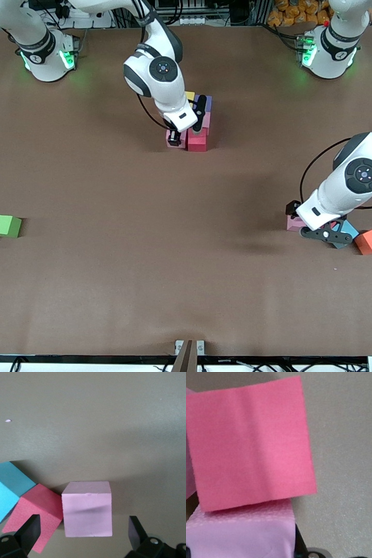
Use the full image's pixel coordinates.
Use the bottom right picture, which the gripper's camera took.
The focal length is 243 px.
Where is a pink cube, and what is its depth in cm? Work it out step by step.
Location: (238, 548)
Edge pixels: (191, 553), (294, 546)
Apparent span = sqrt((294 - 191)**2 + (553 - 546)**2) = 103 px
True span ~ 5.1 cm
Depth = focal length * true span / apparent span = 243 * 5.1 / 103 = 12.0 cm
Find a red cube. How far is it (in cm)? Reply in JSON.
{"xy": [248, 441], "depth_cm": 11.4}
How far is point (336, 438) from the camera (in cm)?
17.4
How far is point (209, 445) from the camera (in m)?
0.114
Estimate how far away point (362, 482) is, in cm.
17.6
